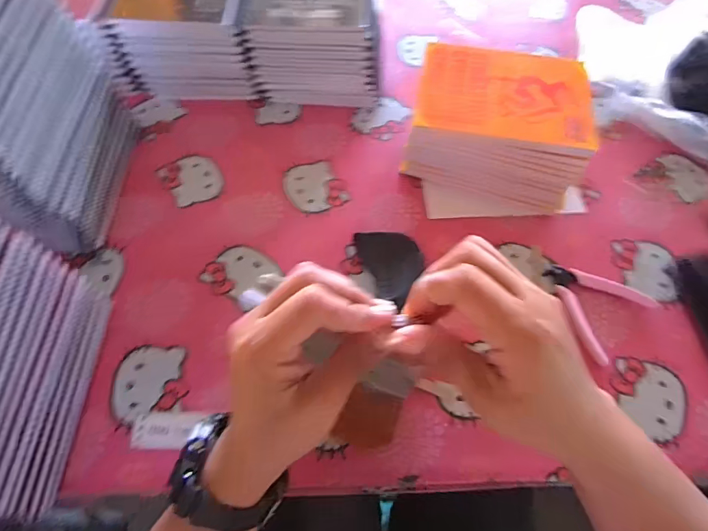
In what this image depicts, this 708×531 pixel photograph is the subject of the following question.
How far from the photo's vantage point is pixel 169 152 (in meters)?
0.572

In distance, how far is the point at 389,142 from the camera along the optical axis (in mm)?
595

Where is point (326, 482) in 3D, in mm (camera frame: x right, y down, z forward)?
(-25, 201, 404)

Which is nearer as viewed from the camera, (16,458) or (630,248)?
(16,458)

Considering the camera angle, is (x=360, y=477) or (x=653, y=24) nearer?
(x=360, y=477)

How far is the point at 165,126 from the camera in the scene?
1.934 feet

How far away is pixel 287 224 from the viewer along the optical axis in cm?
53.3

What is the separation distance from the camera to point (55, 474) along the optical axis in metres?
0.383

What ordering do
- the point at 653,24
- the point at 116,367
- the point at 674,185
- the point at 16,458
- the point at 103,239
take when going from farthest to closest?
the point at 653,24 > the point at 674,185 > the point at 103,239 > the point at 116,367 > the point at 16,458

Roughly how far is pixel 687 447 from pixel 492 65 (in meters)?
0.456

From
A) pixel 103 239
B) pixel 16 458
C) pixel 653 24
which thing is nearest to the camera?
pixel 16 458

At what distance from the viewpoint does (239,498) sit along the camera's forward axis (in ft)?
0.763

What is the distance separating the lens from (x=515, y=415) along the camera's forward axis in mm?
203

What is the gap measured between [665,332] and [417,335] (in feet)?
1.344

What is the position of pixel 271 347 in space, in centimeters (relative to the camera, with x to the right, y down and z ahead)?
(-3.8, 3.7, 20.0)

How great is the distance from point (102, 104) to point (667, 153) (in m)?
0.708

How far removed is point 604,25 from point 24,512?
0.936 m

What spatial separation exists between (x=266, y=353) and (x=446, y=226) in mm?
376

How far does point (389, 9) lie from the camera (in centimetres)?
74.7

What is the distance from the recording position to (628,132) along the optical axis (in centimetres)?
59.9

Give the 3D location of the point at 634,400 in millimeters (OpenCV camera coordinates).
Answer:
(281, 136, 439)

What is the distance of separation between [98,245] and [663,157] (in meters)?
0.717

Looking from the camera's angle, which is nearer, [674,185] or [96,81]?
[96,81]
